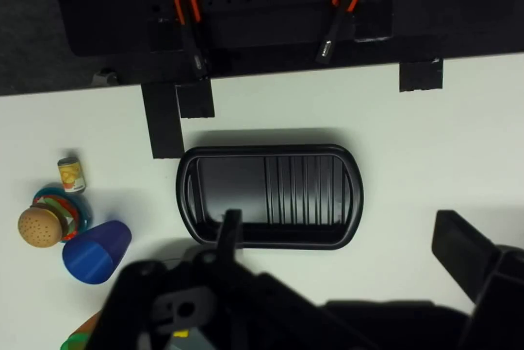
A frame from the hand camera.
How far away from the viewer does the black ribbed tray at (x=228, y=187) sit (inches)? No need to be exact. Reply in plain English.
The depth of the black ribbed tray at (x=228, y=187) is 21 in.
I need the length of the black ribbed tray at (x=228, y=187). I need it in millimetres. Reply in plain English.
The object referred to as the black ribbed tray at (x=228, y=187) is roughly 263 mm long.
